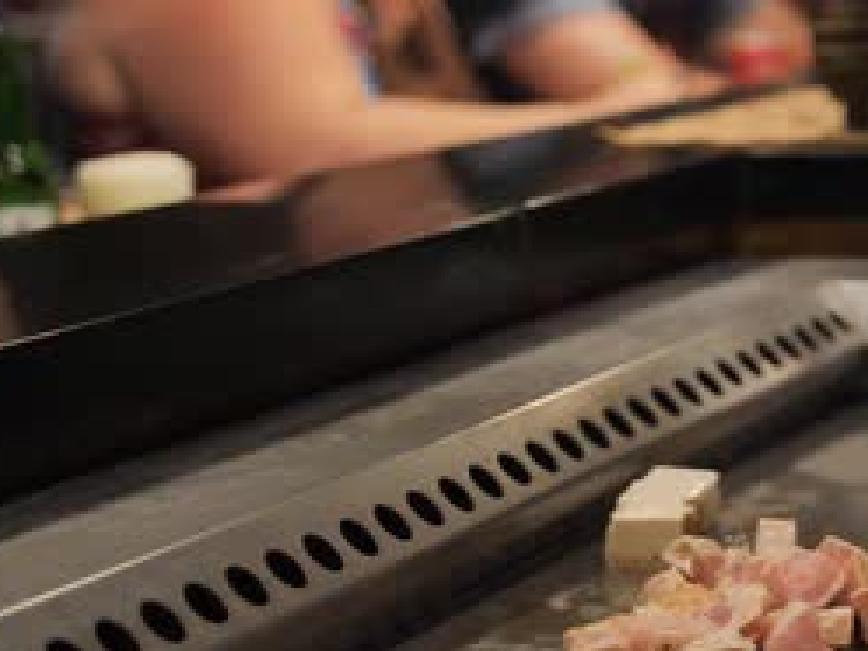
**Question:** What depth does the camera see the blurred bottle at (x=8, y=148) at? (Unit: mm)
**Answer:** From the lens, the blurred bottle at (x=8, y=148) is about 3322 millimeters away.

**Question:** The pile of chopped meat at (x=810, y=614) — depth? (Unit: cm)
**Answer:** In this image, the depth of the pile of chopped meat at (x=810, y=614) is roughly 176.9 centimeters.

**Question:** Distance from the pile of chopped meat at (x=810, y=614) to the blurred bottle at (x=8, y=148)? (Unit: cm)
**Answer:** The real-world distance between the blurred bottle at (x=8, y=148) and the pile of chopped meat at (x=810, y=614) is approximately 176.3 centimeters.

